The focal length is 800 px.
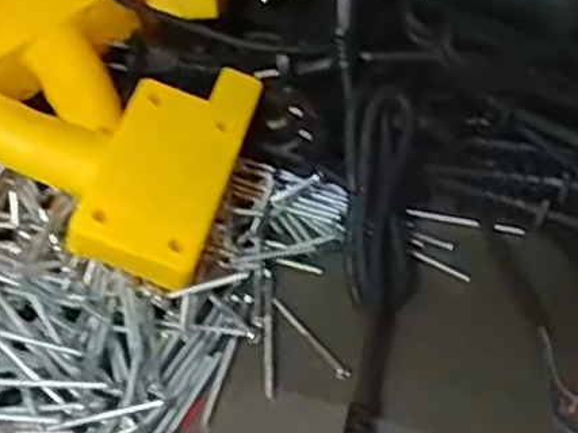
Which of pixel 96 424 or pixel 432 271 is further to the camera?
pixel 432 271

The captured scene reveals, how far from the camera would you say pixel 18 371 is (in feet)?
1.144

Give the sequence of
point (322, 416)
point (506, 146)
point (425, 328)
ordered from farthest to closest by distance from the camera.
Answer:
point (506, 146) > point (425, 328) > point (322, 416)

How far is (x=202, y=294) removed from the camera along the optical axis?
0.376 m

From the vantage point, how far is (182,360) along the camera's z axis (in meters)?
0.361

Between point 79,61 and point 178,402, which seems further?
point 79,61

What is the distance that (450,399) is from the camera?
1.138ft

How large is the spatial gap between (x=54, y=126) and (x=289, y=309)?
14.7cm

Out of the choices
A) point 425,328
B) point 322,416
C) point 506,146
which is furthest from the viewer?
point 506,146

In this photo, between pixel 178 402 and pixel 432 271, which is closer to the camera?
pixel 178 402

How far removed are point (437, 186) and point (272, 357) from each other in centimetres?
13.1

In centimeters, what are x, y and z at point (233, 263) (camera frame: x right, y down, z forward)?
(-2.7, 2.3, 39.1)

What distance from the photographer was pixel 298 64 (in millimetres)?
417

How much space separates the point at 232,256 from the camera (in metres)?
0.392

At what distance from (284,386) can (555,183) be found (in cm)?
16.2

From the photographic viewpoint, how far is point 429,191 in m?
0.422

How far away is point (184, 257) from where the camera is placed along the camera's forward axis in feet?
1.193

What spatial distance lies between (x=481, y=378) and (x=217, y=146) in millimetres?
167

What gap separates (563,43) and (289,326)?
0.646 feet

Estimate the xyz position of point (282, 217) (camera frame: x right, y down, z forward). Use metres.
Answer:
(-0.004, 0.000, 0.424)

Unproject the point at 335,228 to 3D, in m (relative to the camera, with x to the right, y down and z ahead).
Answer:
(0.024, 0.006, 0.418)

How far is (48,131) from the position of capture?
390 mm

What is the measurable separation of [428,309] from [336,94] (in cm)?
11.6
